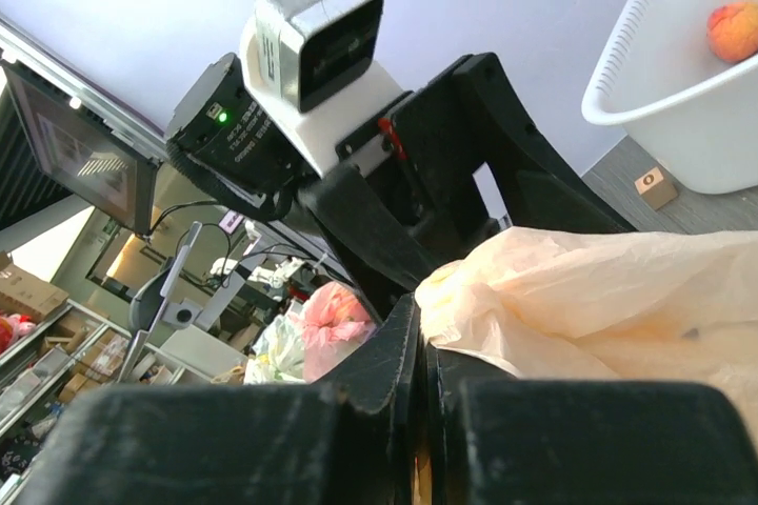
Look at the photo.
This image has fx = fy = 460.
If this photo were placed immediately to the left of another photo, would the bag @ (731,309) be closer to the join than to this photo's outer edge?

yes

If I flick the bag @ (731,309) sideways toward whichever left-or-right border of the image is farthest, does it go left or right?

left

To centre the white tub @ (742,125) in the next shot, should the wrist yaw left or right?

right

